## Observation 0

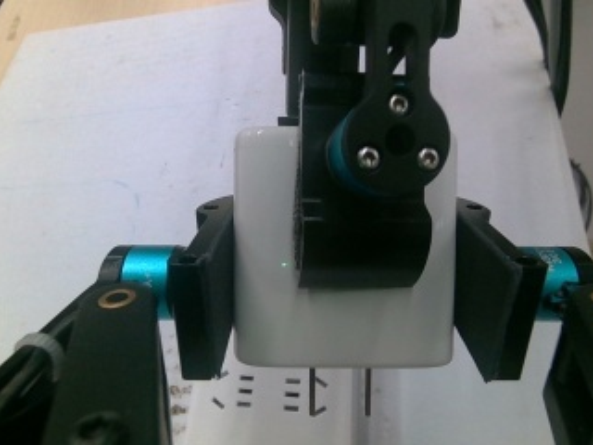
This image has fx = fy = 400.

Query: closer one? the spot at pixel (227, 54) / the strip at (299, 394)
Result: The strip at (299, 394)
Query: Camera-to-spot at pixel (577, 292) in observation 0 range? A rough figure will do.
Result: 70mm
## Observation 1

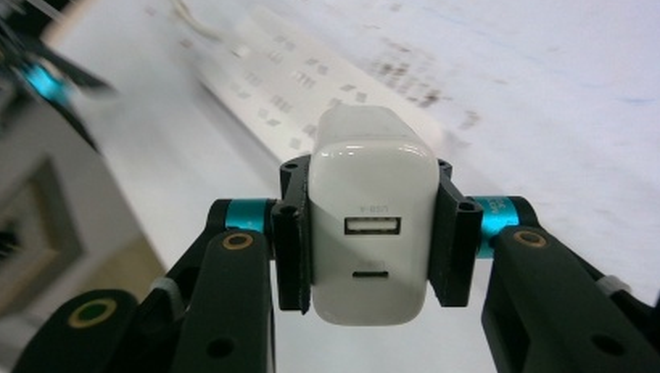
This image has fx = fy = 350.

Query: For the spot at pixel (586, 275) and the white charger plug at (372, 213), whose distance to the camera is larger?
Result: The white charger plug at (372, 213)
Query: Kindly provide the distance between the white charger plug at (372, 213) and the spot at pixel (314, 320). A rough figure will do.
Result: 163mm
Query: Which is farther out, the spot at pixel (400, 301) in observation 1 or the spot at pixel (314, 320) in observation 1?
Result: The spot at pixel (314, 320) in observation 1
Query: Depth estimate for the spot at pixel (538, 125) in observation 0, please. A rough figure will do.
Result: 262mm
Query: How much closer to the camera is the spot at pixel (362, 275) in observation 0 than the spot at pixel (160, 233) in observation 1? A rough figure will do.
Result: 220mm
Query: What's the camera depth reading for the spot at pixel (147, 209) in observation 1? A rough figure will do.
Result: 315mm
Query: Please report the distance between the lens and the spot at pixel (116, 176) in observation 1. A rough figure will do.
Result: 346mm
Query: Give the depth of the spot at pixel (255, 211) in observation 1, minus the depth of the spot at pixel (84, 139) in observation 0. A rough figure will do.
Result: -260mm
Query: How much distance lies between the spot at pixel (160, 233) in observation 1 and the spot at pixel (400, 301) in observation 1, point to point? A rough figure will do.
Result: 263mm
